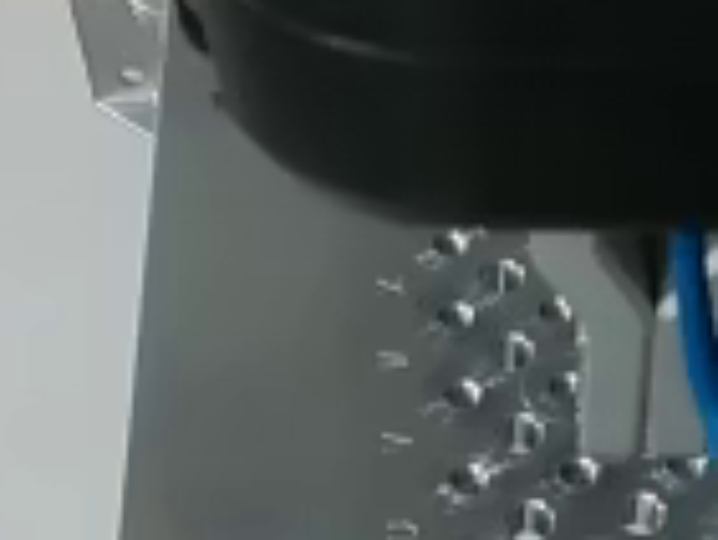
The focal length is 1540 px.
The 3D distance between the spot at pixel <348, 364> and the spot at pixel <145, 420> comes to 39 millimetres.
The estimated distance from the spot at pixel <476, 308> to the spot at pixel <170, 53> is 106 millimetres.
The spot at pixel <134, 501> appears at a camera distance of 281 millimetres.
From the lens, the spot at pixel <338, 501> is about 277 millimetres away.
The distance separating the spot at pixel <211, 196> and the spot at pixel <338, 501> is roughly 84 millimetres.
